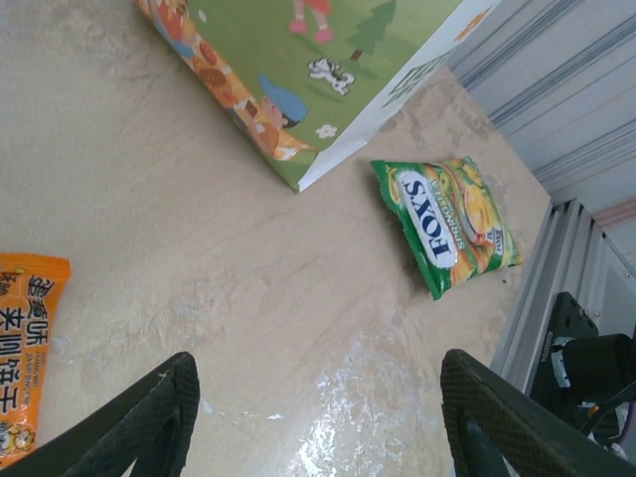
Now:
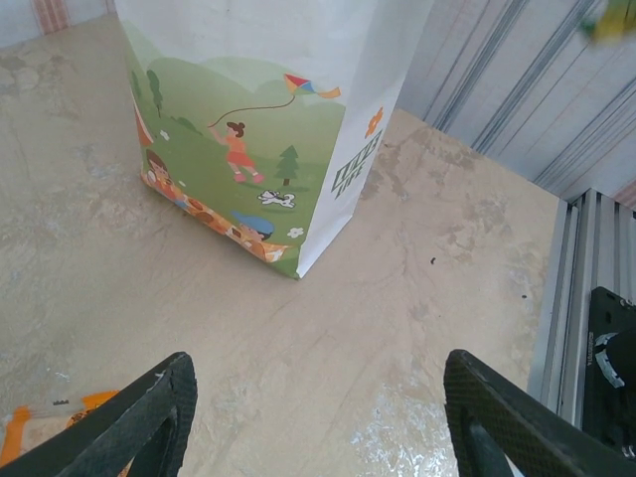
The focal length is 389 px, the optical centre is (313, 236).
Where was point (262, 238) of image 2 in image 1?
[285, 124]
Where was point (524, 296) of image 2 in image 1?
[504, 281]
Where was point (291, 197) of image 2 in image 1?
[350, 79]
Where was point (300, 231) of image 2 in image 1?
[333, 131]
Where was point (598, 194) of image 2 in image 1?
[581, 206]
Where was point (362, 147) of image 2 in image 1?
[442, 52]
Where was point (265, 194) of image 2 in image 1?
[321, 63]
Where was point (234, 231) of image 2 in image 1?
[248, 105]
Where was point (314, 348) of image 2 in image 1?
[298, 273]
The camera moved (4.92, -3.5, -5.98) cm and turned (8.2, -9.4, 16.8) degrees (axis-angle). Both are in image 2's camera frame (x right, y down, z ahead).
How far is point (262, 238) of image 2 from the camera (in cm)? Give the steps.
Same point in image 1: (285, 124)
Lens distortion: small
Corrected for the turn = (285, 124) rotated by (-8.2, 9.4, -16.8) degrees = (326, 185)
Disparity in x = 326 - 262 = 64 px
Pixels from centre = 326 - 313 = 13 px
Depth = (focal length * move right - pixels from centre * move ahead) / disparity = (389 * 4.92 - 13 * (-5.98)) / 64 = (1913.88 - (-77.74)) / 64 = 1991.62 / 64 = 31.1 cm
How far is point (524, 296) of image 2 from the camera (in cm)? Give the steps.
Same point in image 1: (504, 281)
Lens distortion: small
Corrected for the turn = (504, 281) rotated by (-8.2, 9.4, -16.8) degrees = (609, 271)
Disparity in x = 609 - 524 = 85 px
Pixels from centre = 609 - 313 = 296 px
Depth = (focal length * move right - pixels from centre * move ahead) / disparity = (389 * 4.92 - 296 * (-5.98)) / 85 = (1913.88 - (-1770.08)) / 85 = 3683.96 / 85 = 43.3 cm
